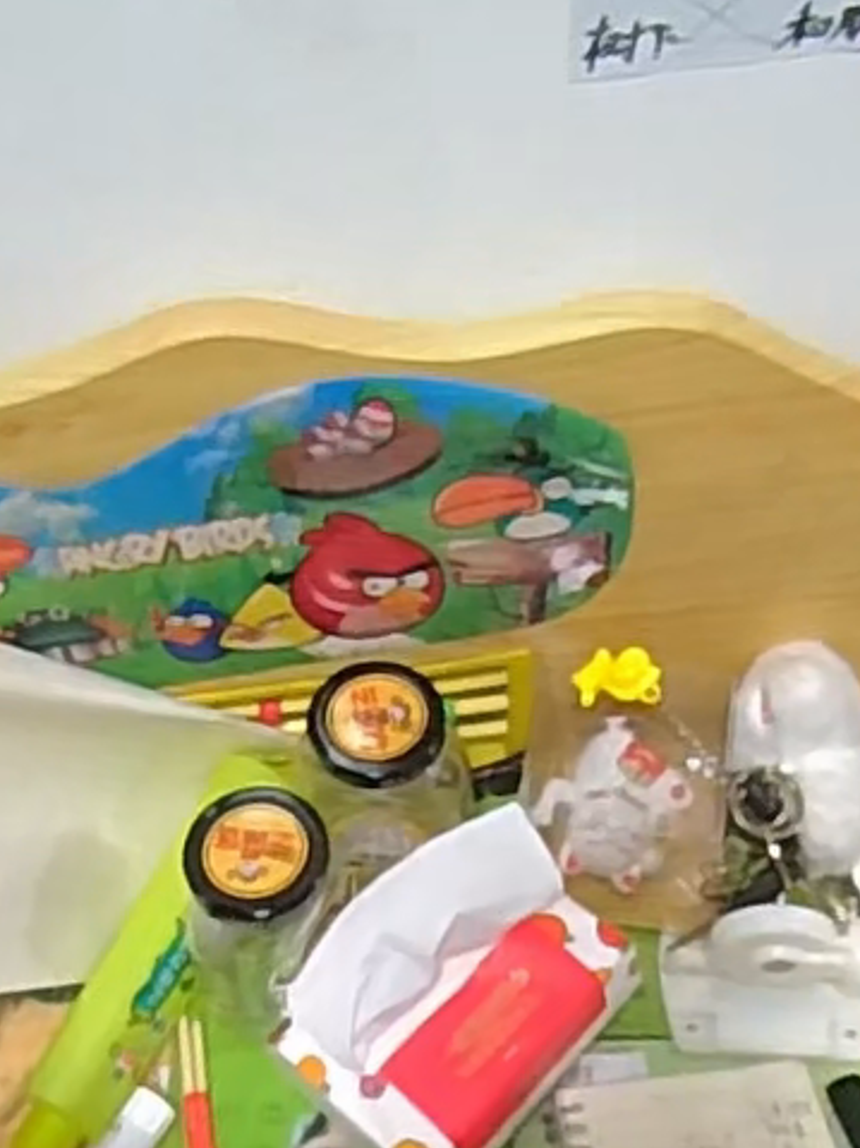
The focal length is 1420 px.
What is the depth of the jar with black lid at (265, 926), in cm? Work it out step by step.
Opposite edges: (256, 786), (256, 1035)
True size: about 10.0 cm
Size in the image = 1035 - 786 = 249 px
Depth = focal length * true size / size in the image = 1420 * 10.0 / 249 = 57.0 cm
